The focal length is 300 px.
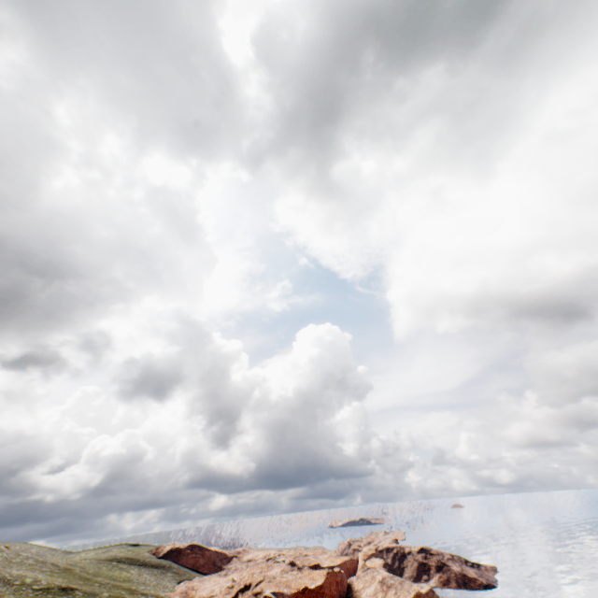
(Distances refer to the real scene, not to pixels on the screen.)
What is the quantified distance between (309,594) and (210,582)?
1086 inches

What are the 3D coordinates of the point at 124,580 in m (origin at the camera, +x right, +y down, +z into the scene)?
(-41.12, 66.48, 70.56)

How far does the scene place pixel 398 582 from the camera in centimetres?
7744

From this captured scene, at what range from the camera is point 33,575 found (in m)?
57.9

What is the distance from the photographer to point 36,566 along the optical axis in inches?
2477

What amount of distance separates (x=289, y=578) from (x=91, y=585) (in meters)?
44.6

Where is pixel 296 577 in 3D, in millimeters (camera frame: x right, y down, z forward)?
(-593, 70777, 75875)

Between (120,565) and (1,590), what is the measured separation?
1490 inches

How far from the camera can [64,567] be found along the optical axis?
67625 mm

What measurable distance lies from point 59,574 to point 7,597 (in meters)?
18.1

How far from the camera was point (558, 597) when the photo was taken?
79375 millimetres

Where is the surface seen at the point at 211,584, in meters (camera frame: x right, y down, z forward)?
(-22.22, 72.62, 76.06)

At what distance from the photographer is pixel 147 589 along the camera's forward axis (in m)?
68.4

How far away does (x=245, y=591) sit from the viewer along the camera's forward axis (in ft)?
232

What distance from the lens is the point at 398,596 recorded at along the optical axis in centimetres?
7275

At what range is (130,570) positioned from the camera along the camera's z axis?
77.1m

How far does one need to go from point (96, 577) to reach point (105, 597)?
13.6 meters
